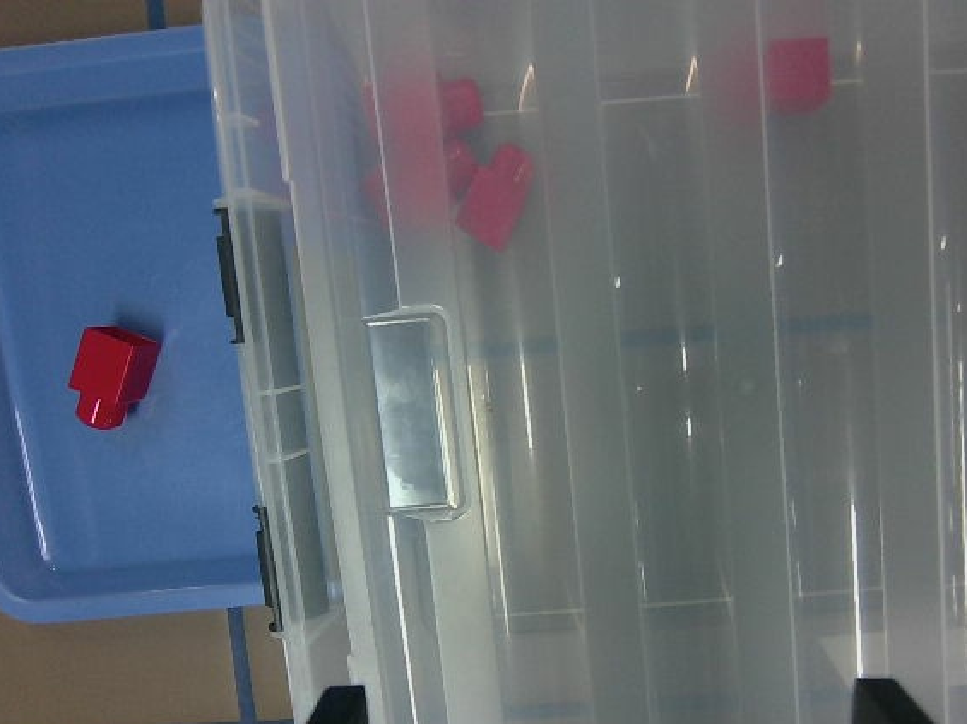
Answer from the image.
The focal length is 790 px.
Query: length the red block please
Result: About 2.4 inches.
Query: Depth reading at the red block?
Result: About 18.2 inches.
